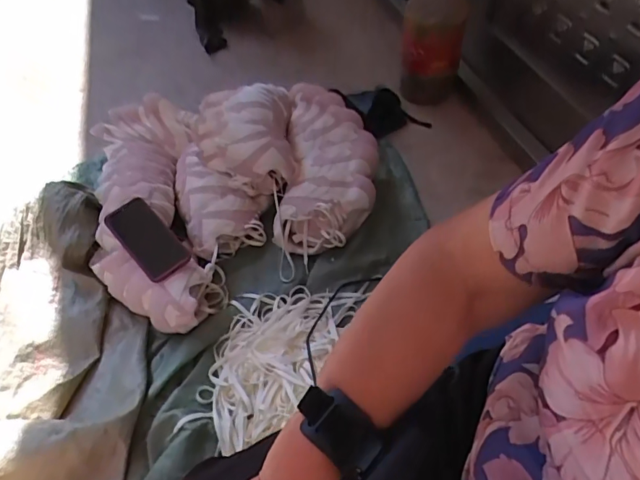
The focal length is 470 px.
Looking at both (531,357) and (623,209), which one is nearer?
(623,209)

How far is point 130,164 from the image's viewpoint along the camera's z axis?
0.980 meters

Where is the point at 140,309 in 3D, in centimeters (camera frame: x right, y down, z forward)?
(-32.9, 12.6, 86.6)

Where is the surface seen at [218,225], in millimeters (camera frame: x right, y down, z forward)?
(-201, -28, 930)

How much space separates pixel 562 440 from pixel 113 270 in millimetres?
810

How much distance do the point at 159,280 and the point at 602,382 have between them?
726 mm

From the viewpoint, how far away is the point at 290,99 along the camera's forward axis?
1.118 metres

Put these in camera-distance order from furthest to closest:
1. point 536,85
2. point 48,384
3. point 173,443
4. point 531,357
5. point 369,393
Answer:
point 536,85 → point 48,384 → point 173,443 → point 531,357 → point 369,393

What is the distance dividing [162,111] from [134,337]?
0.530m

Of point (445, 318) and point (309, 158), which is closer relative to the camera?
point (445, 318)

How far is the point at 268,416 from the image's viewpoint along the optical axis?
723mm

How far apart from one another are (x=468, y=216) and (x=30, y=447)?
67.8 centimetres

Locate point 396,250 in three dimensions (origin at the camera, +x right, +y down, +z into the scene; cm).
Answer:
(16.3, 2.2, 100.4)

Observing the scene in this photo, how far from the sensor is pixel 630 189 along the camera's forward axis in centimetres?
22.4

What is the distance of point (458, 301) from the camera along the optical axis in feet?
1.044

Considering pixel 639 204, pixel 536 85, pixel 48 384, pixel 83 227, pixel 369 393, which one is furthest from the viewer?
pixel 536 85

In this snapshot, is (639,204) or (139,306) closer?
(639,204)

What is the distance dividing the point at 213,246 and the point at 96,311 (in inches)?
9.49

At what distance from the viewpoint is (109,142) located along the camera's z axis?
3.467 feet

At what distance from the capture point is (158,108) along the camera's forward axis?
42.55 inches

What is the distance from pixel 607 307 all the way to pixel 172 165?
3.226 feet

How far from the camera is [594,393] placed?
0.231m

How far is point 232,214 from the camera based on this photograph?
95.7 centimetres
